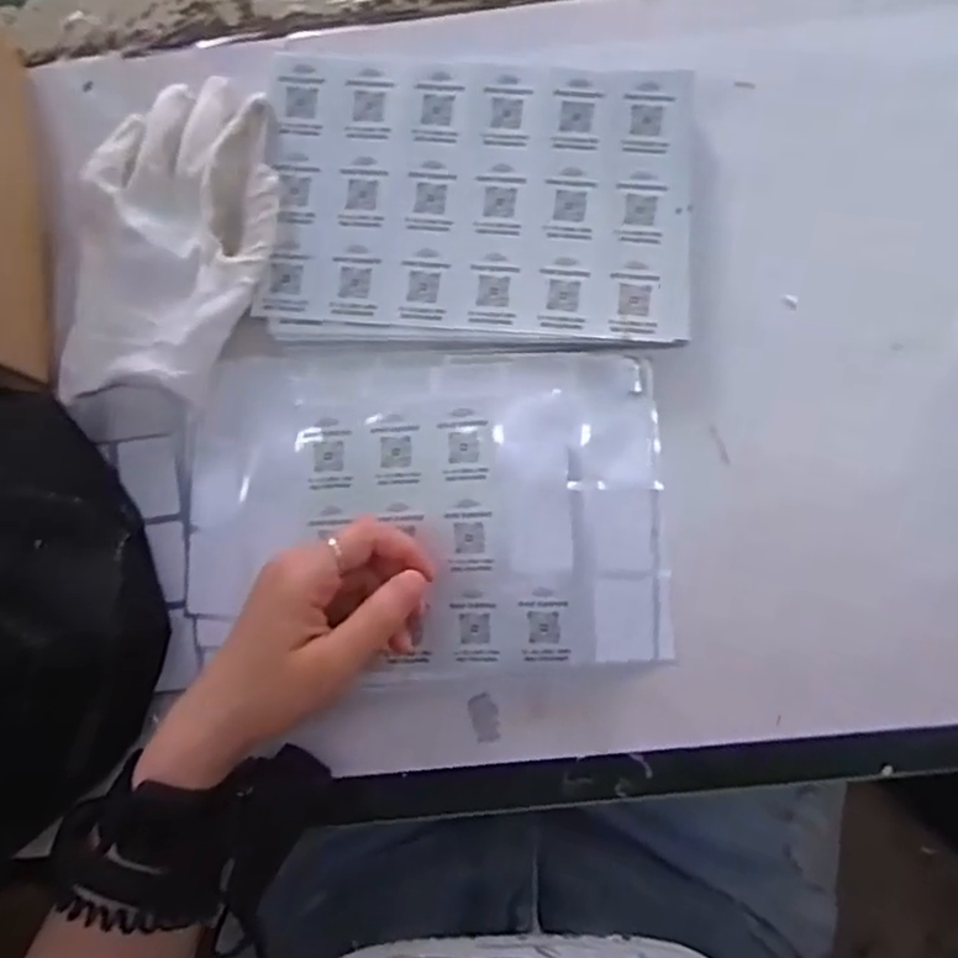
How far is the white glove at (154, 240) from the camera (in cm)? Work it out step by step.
Edge pixels: (216, 76), (179, 399)
Real size ≈ 16.1 cm
Size in pixels = √((216 − 179)² + (399 − 76)²) = 325 px
Focal length ≈ 820 px
Depth = focal length × real size ÷ size in pixels = 820 × 16.1 ÷ 325 = 40.6 cm
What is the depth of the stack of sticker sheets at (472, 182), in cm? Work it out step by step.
Edge pixels: (281, 196), (691, 207)
Real size ≈ 20.2 cm
Size in pixels = √((691 − 281)² + (207 − 196)²) = 410 px
Depth = focal length × real size ÷ size in pixels = 820 × 20.2 ÷ 410 = 40.4 cm
